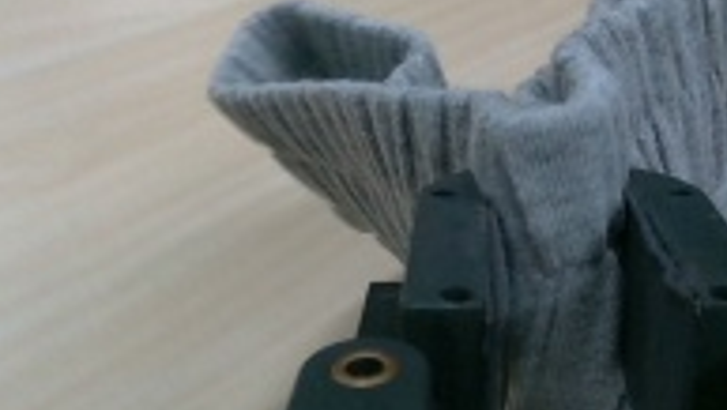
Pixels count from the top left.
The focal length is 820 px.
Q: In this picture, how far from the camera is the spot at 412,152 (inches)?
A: Depth: 6.0 inches.
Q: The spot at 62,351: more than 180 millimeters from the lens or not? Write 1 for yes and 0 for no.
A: 1
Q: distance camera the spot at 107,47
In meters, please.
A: The camera is 0.380 meters from the spot at 107,47.
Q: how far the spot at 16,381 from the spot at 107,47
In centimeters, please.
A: The distance is about 17.2 centimeters.
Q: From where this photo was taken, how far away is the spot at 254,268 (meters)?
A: Somewhere near 0.297 meters.
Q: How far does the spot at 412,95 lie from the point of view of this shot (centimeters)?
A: 14.3 centimeters, roughly.
